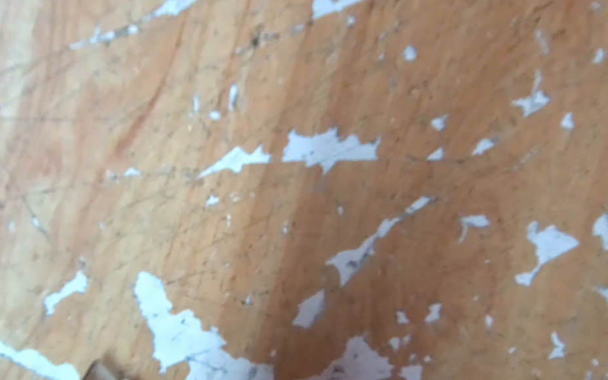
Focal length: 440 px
Of point (58, 94) and point (351, 250), the one in front from the camera's view is point (58, 94).
Relative to the camera, point (293, 242) sits at a depth of 10 cm.
The distance from point (351, 250) to point (603, 14) is 8 cm.
In camera coordinates, point (503, 72) has a depth of 12 cm.
The range from the camera to point (162, 170) is 9 cm.
The segment joining point (407, 301) and point (162, 170) has a length of 6 cm.
The straight-line distance between point (58, 94) and point (293, 242) is 6 cm.
